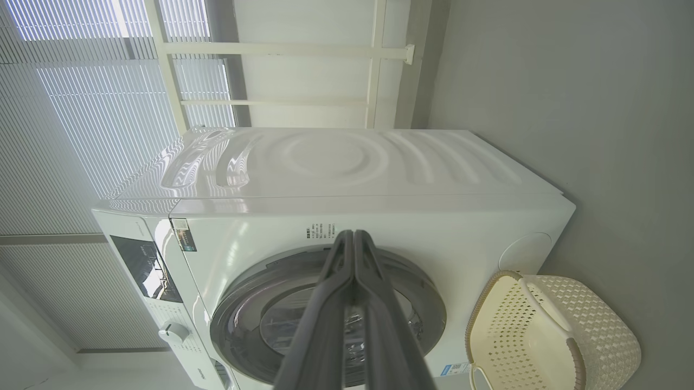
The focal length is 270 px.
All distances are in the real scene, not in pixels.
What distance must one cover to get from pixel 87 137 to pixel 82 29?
0.50 m

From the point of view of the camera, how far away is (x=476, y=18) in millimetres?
790

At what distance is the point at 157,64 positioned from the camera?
1.20 metres

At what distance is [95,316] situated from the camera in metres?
1.94

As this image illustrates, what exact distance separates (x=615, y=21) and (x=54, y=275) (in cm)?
283.1

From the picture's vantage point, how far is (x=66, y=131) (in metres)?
1.29

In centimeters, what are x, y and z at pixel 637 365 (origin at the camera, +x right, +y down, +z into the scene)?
(43.3, 22.2, 36.5)

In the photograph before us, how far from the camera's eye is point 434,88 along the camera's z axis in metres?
1.08

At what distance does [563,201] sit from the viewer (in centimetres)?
47.7

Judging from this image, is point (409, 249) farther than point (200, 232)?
Yes

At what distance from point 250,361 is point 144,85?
1.37 metres

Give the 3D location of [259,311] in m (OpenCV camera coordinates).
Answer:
(-0.165, 0.186, 0.517)

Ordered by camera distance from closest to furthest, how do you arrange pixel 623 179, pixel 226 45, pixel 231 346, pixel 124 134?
1. pixel 623 179
2. pixel 231 346
3. pixel 226 45
4. pixel 124 134

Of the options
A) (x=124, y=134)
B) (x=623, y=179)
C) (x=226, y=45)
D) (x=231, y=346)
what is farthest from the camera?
(x=124, y=134)

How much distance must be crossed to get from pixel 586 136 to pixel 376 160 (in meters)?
0.40

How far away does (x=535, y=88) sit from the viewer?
586 mm

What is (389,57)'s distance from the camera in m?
1.15

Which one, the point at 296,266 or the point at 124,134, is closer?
the point at 296,266

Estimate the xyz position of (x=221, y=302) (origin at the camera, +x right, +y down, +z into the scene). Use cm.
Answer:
(-21.7, 15.2, 46.7)

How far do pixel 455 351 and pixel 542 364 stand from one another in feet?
0.64

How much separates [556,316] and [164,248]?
2.038 ft

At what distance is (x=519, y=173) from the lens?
575mm
